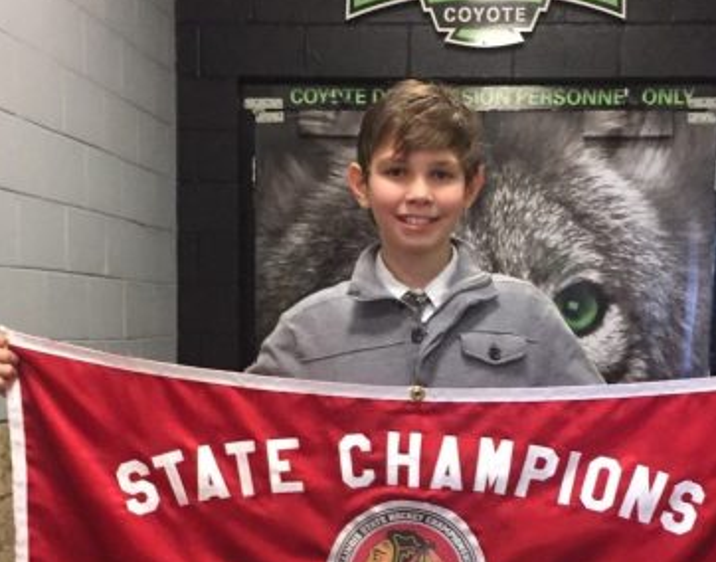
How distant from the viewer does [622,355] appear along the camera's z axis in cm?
327

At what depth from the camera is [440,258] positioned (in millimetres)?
1402

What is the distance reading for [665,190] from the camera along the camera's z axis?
3.26m

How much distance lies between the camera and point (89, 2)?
9.23 feet

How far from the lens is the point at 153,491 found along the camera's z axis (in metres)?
1.43

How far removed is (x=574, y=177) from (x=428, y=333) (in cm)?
208

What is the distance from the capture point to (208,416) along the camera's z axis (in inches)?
55.7

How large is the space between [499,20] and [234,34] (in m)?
0.98

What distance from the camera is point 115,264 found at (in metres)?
2.94

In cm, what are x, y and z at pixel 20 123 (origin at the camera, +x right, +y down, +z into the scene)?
(-85, -39, 238)

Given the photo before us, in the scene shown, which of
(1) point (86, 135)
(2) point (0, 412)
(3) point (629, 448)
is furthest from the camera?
(1) point (86, 135)

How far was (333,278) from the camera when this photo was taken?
3392mm

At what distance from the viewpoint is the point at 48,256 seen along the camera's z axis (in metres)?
2.50

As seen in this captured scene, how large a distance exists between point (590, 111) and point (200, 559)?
7.94 ft

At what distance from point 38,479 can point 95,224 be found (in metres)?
1.46

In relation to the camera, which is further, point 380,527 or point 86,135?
point 86,135

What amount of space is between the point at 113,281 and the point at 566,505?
1934 mm

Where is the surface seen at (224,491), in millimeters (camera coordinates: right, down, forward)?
(-207, 328, 1402)

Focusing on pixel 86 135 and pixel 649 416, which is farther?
pixel 86 135

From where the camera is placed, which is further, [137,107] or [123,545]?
[137,107]

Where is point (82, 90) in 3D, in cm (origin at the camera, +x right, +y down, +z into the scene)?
(-80, -55, 274)

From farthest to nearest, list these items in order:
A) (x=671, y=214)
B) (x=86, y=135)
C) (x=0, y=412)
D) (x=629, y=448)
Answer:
(x=671, y=214)
(x=86, y=135)
(x=0, y=412)
(x=629, y=448)

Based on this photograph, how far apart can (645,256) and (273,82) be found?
1.52 meters
